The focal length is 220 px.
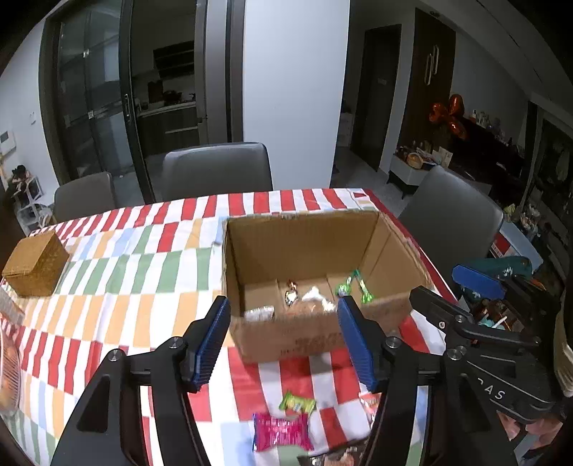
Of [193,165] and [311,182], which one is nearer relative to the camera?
[193,165]

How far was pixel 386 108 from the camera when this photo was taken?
2181 mm

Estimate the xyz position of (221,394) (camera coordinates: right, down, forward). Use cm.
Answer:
(-8.6, 20.7, 24.3)

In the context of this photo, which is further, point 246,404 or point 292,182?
point 292,182

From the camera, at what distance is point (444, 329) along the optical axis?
0.332ft

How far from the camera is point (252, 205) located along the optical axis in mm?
578

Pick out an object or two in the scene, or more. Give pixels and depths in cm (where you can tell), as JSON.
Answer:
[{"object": "pink packet", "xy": [281, 430], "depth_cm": 19.3}, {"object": "green packet", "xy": [297, 403], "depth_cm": 23.1}, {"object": "cardboard box", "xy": [304, 237], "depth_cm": 31.9}, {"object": "woven box", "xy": [35, 265]}, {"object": "striped tablecloth", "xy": [143, 258], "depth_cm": 41.9}, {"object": "gold-wrapped sweet", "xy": [290, 292], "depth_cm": 36.0}]

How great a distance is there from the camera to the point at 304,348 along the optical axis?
0.830ft

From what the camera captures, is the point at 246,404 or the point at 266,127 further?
the point at 266,127

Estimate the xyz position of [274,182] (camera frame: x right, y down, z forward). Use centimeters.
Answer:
(-6.1, -41.4, 145.6)

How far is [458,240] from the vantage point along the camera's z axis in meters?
0.60

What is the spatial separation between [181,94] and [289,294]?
3572 mm

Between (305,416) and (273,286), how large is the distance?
22.0cm

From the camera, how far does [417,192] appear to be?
2.455 ft

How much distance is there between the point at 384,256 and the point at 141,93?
398.2 centimetres

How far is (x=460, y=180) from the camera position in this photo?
0.59m

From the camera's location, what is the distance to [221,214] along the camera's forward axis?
0.54m

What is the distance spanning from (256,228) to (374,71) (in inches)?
131.88
